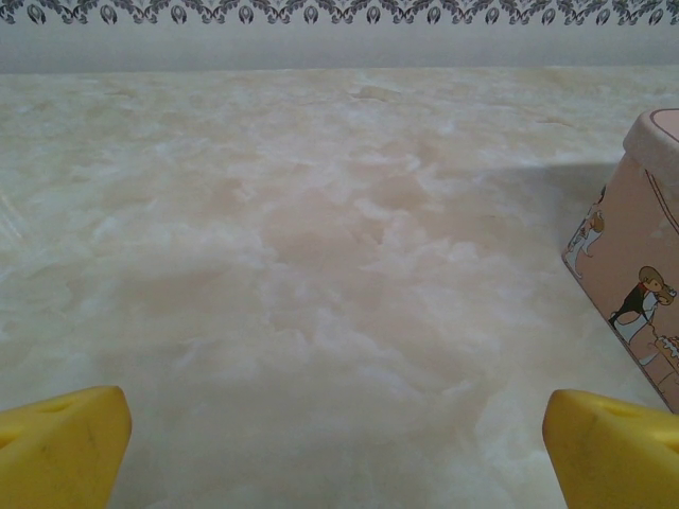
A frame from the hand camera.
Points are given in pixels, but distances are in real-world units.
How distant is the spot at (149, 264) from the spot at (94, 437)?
5.9in

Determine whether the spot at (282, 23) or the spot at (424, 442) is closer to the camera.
The spot at (424, 442)

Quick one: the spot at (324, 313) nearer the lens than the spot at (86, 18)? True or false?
True

